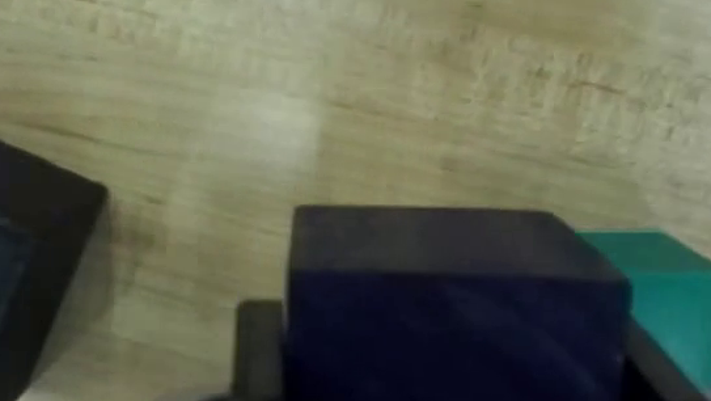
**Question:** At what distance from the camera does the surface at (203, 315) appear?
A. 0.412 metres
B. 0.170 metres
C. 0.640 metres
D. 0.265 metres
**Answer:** D

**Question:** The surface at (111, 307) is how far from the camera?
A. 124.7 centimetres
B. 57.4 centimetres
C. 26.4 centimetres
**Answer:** C

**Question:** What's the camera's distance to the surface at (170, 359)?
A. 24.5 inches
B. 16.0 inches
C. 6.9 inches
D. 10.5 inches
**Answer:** D

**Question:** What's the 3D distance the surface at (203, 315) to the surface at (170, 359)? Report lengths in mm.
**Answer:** 16 millimetres.

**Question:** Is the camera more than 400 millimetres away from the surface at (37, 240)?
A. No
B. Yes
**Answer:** A

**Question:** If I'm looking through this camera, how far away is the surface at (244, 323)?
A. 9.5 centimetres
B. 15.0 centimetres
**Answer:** B

